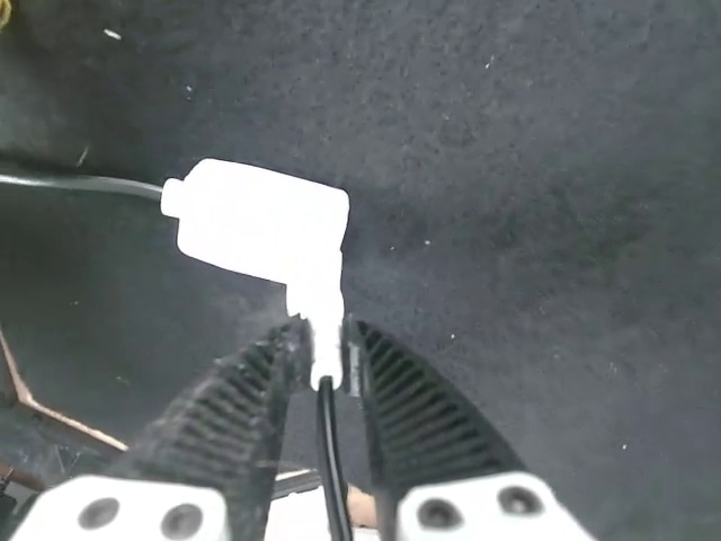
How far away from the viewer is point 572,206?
160 mm

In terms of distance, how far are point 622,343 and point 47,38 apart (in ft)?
0.69

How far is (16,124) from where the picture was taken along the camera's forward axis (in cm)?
15.9

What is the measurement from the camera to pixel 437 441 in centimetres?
8.9

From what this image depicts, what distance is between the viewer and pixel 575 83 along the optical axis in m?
0.14

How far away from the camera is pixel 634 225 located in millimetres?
162

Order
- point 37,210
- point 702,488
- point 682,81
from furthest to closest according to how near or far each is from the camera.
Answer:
point 702,488, point 37,210, point 682,81

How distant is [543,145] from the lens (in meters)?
0.15

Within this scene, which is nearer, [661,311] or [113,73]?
[113,73]

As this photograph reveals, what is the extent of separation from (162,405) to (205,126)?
0.398 ft

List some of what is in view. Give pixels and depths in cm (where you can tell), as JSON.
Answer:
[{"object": "black cable", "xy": [79, 186]}, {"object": "white plug", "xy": [265, 223], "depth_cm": 14.5}]

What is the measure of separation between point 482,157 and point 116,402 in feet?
0.58

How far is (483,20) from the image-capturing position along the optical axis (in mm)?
136

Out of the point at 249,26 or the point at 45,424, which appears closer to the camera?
the point at 249,26

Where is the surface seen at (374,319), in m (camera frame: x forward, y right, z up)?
(0.186, 0.007, -0.020)

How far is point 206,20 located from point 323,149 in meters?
0.05

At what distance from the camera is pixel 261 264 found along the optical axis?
148 millimetres

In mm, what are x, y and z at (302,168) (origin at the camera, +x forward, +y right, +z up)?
(160, -16, 30)
